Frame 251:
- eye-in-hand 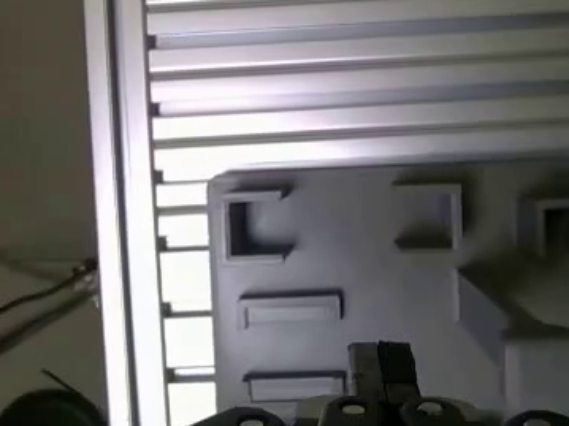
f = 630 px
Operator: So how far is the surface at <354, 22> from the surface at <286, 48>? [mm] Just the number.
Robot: 42
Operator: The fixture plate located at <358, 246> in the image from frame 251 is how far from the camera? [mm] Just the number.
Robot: 362
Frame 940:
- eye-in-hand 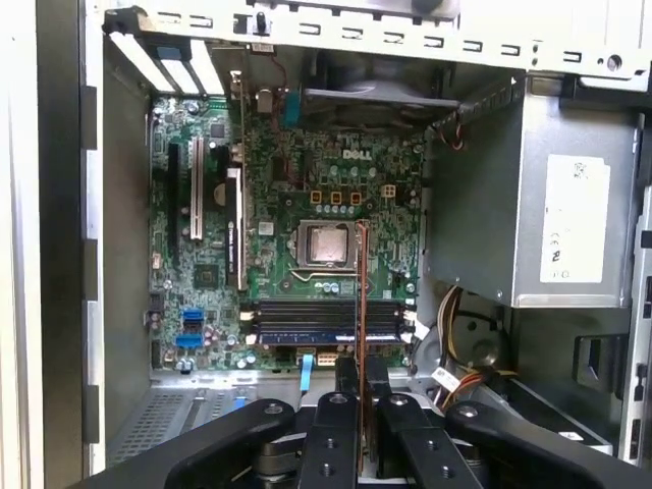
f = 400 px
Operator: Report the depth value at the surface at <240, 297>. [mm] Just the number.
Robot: 366
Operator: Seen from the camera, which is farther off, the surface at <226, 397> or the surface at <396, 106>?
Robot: surface at <226, 397>
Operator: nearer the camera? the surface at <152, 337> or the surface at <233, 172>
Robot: surface at <233, 172>
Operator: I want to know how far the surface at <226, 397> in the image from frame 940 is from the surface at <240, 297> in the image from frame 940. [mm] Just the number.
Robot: 90
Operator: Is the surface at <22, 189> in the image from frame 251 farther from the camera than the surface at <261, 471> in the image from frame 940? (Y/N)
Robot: Y
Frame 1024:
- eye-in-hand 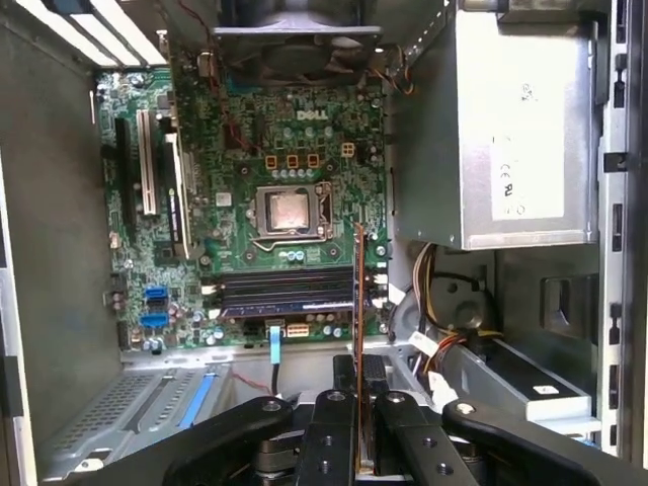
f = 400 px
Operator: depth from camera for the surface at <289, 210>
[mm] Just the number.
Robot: 350
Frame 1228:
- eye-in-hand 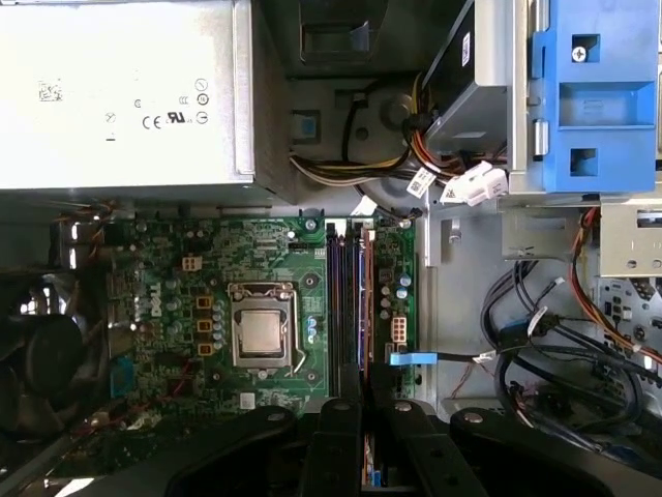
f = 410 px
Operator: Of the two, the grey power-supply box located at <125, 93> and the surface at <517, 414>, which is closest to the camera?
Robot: grey power-supply box located at <125, 93>
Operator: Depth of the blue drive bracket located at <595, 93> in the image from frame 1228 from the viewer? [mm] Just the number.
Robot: 161
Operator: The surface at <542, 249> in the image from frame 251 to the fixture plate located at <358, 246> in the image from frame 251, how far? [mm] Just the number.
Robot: 101
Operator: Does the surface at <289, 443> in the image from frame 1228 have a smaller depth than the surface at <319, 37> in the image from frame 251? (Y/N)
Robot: Y
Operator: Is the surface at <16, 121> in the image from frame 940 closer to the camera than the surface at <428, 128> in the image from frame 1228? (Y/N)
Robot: N
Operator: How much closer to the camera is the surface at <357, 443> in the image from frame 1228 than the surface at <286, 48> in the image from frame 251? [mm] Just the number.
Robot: 271
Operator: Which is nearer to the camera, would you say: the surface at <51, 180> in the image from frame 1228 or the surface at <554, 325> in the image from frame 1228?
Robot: surface at <51, 180> in the image from frame 1228
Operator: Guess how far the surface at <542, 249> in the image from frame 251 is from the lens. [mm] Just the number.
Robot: 320
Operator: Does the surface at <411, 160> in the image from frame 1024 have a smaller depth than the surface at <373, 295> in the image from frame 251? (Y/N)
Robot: Y
